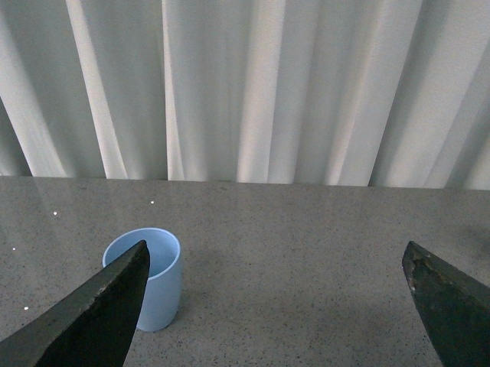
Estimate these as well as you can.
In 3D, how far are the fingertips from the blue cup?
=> Around 9.4in
